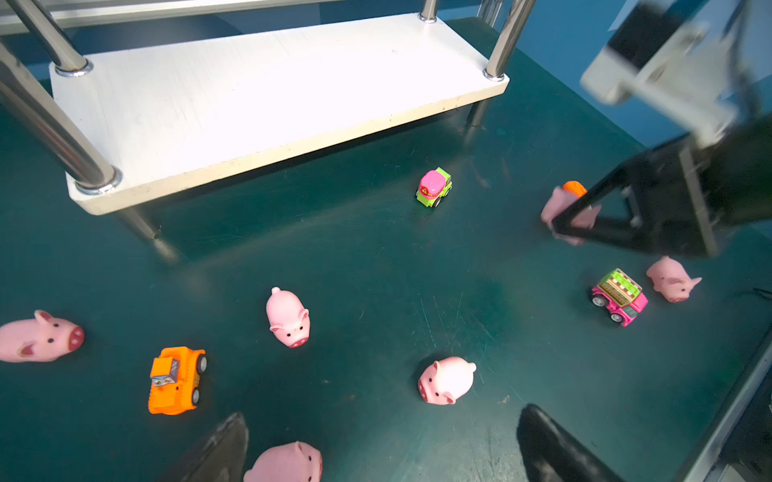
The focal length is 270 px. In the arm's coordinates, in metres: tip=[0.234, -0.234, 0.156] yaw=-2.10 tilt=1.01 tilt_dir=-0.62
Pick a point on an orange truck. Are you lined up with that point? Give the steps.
Orange truck: at (175, 380)
Spot straight below the gripper: (351, 434)
Gap right in the image ≈ -0.130 m
Gap up in the image ≈ 0.033 m
Image right, in the arm's axes = (cos(yaw), sin(yaw)) = (cos(-2.10), sin(-2.10)) = (-0.505, -0.863)
Image up, in the arm's axes = (-sin(yaw), cos(yaw)) = (0.863, -0.505)
Move = gap right · image right + gap up · image up = -0.130 · (-0.505, -0.863) + 0.033 · (0.863, -0.505) = (0.094, 0.096) m
Target = tip + move = (0.234, -0.234) + (0.094, 0.096) = (0.328, -0.138) m
Length of the move = √(0.094² + 0.096²) = 0.134 m
Lined up (within 0.02 m)? 0.134 ≥ 0.02, so no
